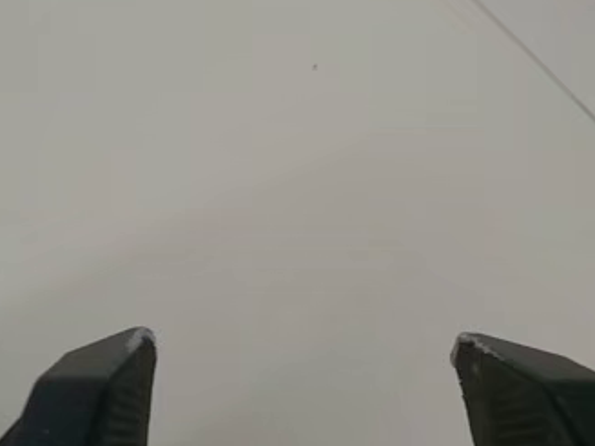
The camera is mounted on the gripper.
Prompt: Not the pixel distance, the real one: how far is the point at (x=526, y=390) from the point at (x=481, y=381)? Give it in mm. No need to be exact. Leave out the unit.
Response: 16

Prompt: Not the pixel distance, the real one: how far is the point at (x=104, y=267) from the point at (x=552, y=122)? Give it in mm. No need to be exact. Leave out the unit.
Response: 185

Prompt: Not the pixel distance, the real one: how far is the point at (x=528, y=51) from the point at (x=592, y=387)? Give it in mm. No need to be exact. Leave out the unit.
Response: 250

